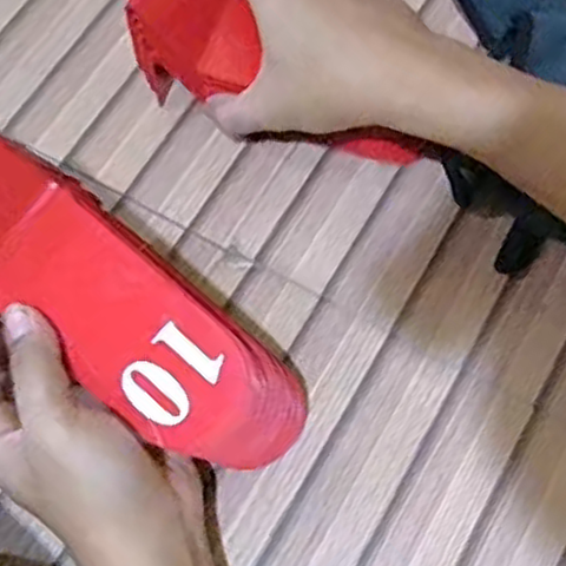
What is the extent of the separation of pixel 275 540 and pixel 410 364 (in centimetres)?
11.2

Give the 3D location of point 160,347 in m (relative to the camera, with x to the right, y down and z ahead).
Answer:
(-0.052, 0.028, 0.364)

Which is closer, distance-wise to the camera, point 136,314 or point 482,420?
point 136,314

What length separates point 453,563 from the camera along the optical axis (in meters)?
0.383

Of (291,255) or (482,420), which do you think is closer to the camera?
(482,420)

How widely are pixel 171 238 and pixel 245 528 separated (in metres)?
0.164

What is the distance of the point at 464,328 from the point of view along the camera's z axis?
0.425 m

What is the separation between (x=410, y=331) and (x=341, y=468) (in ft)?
0.264

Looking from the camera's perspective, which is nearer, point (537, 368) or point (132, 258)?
point (132, 258)

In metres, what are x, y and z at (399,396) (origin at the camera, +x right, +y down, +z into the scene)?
(0.060, 0.059, 0.418)

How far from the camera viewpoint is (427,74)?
0.383m

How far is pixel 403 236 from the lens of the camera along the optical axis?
0.454 m

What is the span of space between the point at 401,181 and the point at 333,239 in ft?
0.178

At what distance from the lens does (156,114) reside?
48.9cm

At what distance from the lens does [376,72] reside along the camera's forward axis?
390 mm

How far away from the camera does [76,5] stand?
0.539 metres

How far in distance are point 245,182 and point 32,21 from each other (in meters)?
0.184

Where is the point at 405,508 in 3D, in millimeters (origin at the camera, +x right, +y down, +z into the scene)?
(60, 112, 396)

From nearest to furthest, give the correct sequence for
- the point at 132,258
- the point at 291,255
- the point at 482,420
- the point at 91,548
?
the point at 91,548 < the point at 132,258 < the point at 482,420 < the point at 291,255

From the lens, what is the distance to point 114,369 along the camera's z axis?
36.6cm

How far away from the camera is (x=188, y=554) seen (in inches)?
13.88

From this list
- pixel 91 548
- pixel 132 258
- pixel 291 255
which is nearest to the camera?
pixel 91 548

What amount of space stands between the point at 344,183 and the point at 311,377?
0.119 meters
